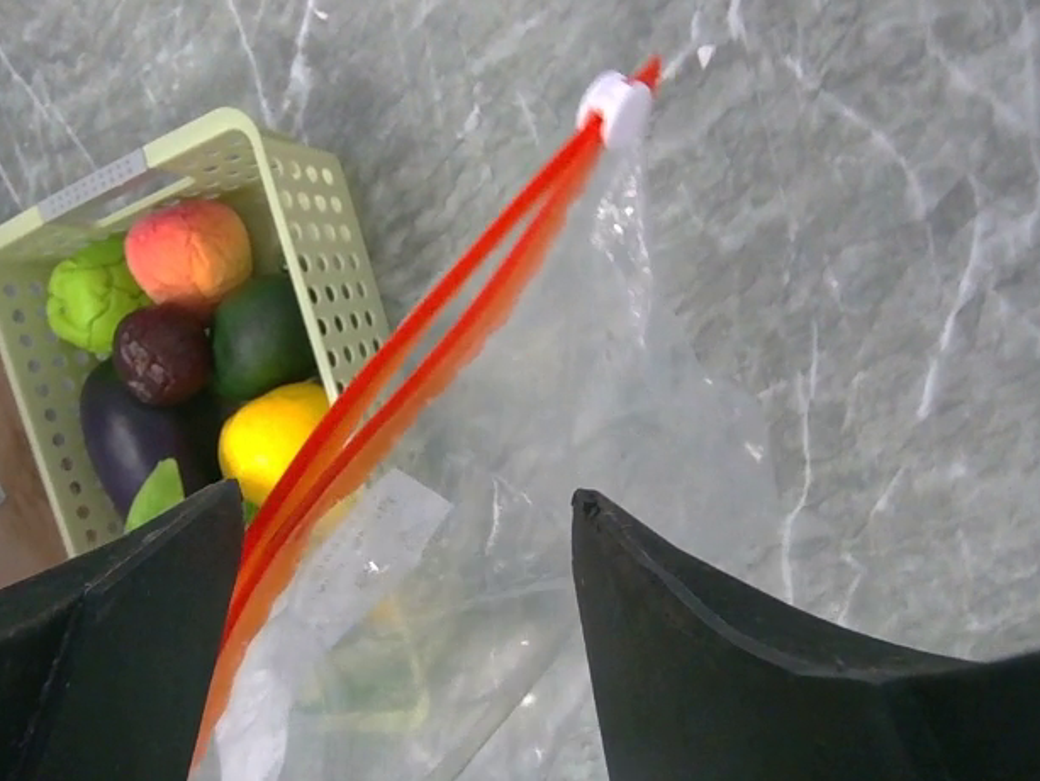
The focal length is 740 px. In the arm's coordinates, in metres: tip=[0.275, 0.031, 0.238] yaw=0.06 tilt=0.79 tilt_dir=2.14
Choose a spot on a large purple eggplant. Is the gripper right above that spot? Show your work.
Large purple eggplant: at (134, 433)
Where the gripper would land: (632, 356)
Offset right in the picture ~ -0.248 m
Offset up in the picture ~ -0.047 m
Picture right, in the arm's axes = (cos(yaw), sin(yaw)) = (cos(0.06), sin(0.06)) = (0.998, 0.060)
Picture up, in the arm's axes = (-sin(yaw), cos(yaw)) = (-0.060, 0.998)
Move = offset right * picture right + offset up * picture up = -0.248 * (0.998, 0.060) + (-0.047) * (-0.060, 0.998) = (-0.245, -0.062) m
Goal = tip + move = (0.275, 0.031) + (-0.245, -0.062) = (0.030, -0.031) m
Distance to move = sqrt((-0.245)**2 + (-0.062)**2) = 0.253 m
Lined up (within 0.02 m)? 0.253 >= 0.02, so no
